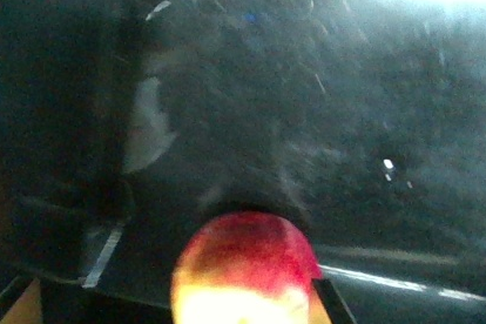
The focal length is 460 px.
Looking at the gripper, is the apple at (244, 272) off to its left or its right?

Right

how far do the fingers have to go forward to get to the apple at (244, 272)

0.019 metres

